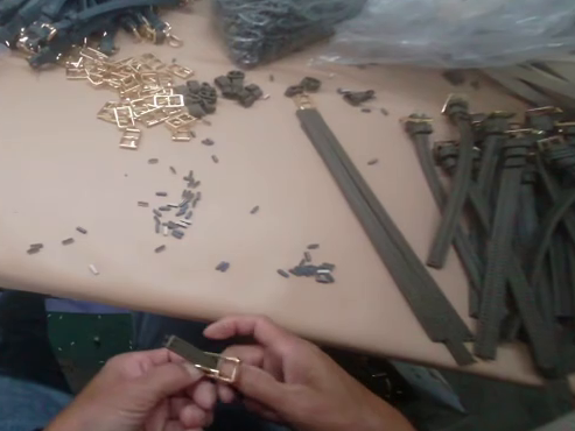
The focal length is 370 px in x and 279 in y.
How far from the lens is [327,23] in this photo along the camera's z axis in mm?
466

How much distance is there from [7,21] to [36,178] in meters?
0.253

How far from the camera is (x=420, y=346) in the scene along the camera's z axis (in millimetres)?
325

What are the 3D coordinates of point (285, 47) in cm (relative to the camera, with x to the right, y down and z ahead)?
(-0.9, -25.4, 44.7)

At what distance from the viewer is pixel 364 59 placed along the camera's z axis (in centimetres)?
47.2

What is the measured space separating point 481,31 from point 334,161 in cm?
25.5

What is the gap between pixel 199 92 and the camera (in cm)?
38.7

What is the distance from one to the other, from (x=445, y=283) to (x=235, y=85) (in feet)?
1.022

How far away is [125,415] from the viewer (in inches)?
7.12

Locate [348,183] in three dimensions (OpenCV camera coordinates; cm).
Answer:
(4.7, -3.9, 38.7)

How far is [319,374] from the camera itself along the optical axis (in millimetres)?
232

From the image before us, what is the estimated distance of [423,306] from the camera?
34.3 centimetres

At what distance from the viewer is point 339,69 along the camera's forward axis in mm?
483

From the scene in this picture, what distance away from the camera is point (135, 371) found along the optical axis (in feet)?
0.710

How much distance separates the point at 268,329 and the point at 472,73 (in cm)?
47.1

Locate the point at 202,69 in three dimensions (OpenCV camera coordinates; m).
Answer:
(-0.098, -0.223, 0.419)

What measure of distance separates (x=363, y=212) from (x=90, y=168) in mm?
251

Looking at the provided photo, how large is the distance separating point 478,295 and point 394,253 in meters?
0.068
